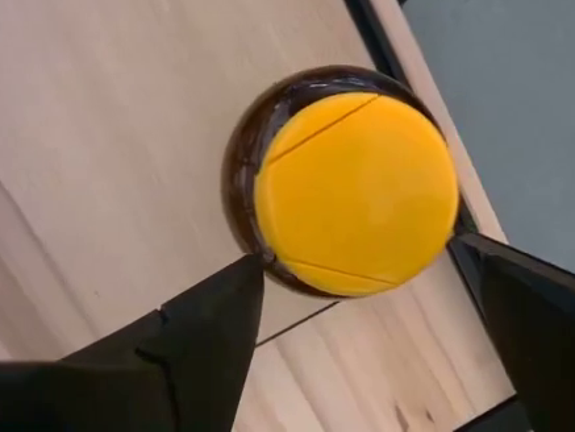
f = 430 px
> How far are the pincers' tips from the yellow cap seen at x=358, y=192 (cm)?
2.5 cm
